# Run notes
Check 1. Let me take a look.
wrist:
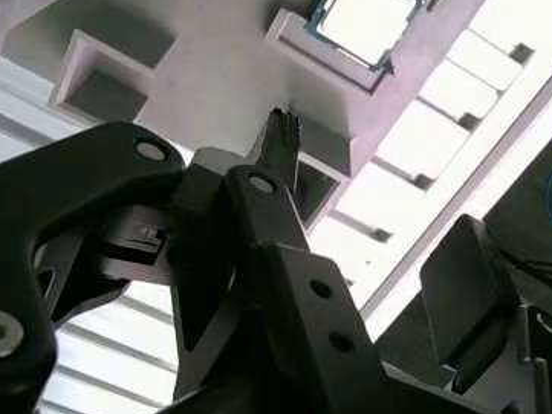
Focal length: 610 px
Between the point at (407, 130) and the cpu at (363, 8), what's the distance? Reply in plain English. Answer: The Euclidean distance from the point at (407, 130) to the cpu at (363, 8) measures 72 mm.
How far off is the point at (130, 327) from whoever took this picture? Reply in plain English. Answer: Measured from the camera, the point at (130, 327) is 389 mm away.
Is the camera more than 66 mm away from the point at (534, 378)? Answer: Yes
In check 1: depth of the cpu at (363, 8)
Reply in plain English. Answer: The camera sees the cpu at (363, 8) at a depth of 253 mm.
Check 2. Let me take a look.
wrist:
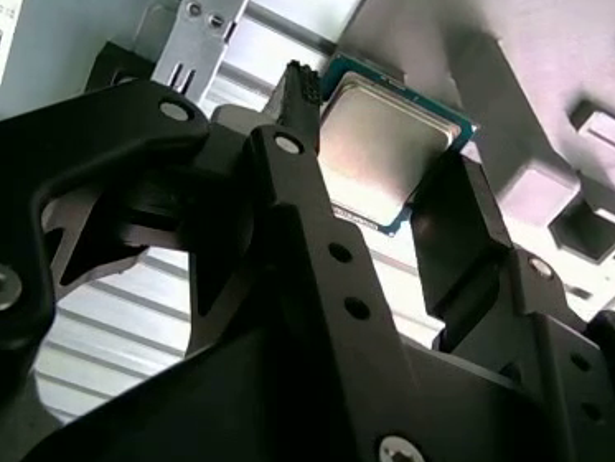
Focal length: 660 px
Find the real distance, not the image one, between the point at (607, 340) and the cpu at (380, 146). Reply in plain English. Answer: The actual distance between the point at (607, 340) and the cpu at (380, 146) is close to 65 mm.
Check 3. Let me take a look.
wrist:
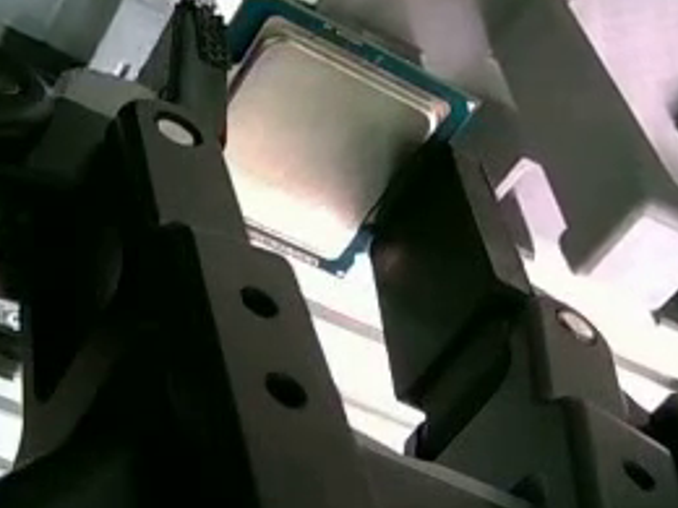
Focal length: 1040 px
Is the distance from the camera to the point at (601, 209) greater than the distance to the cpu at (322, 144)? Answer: Yes
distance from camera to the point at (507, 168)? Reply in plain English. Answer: From the viewpoint of this photo, the point at (507, 168) is 371 mm away.
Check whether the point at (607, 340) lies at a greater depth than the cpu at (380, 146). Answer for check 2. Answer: No
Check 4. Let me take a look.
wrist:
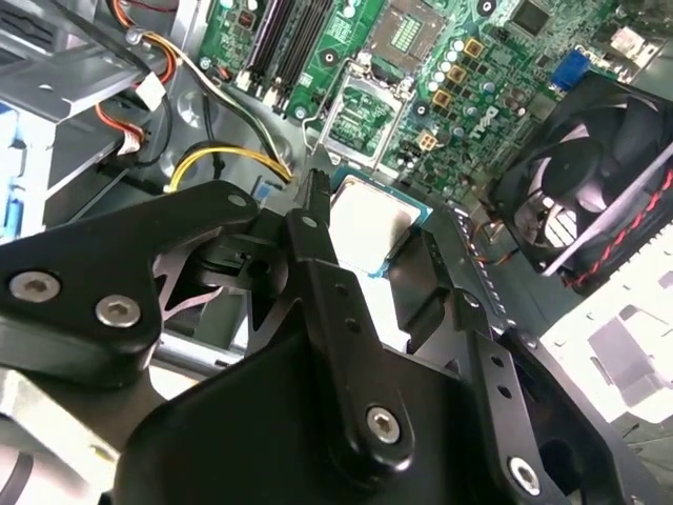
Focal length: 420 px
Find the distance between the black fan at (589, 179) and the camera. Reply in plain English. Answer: The black fan at (589, 179) is at a depth of 208 mm.
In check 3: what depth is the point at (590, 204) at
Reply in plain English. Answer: In camera coordinates, the point at (590, 204) has a depth of 276 mm.
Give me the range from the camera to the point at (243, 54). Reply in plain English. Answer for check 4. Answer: Measured from the camera, the point at (243, 54) is 282 mm away.
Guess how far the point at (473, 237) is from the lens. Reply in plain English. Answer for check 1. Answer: Along the camera's viewing axis, the point at (473, 237) is 147 mm out.
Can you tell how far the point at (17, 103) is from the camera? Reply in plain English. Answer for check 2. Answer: From where the picture was taken, the point at (17, 103) is about 219 mm away.
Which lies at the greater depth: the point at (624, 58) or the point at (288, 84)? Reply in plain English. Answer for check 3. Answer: Of the point at (624, 58) and the point at (288, 84), the more distant from the viewpoint is the point at (624, 58).
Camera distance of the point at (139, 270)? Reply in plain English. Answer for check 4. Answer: The depth of the point at (139, 270) is 74 mm.
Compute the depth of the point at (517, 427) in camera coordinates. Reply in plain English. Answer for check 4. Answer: Measured from the camera, the point at (517, 427) is 79 mm away.
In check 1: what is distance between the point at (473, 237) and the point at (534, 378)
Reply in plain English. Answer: Between the point at (473, 237) and the point at (534, 378), the distance is 55 mm.
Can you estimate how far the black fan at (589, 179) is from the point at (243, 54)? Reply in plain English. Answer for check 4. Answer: The 3D distance between the point at (243, 54) and the black fan at (589, 179) comes to 227 mm.
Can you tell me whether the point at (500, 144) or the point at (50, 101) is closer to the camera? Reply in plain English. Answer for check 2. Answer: Of the point at (500, 144) and the point at (50, 101), the one in front from the camera's view is the point at (50, 101).
